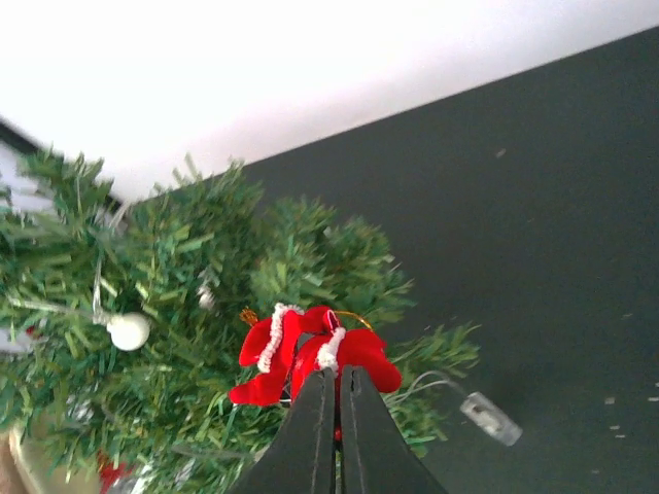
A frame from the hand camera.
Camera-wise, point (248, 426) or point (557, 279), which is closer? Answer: point (248, 426)
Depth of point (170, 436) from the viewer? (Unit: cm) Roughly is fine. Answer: 17 centimetres
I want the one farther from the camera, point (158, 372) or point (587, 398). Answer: point (587, 398)
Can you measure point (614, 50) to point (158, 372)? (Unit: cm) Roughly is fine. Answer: 64 centimetres
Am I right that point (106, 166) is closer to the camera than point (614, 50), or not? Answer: nope
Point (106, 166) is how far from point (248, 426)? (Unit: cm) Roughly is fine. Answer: 83 centimetres
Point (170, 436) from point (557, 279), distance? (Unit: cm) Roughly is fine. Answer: 39 centimetres
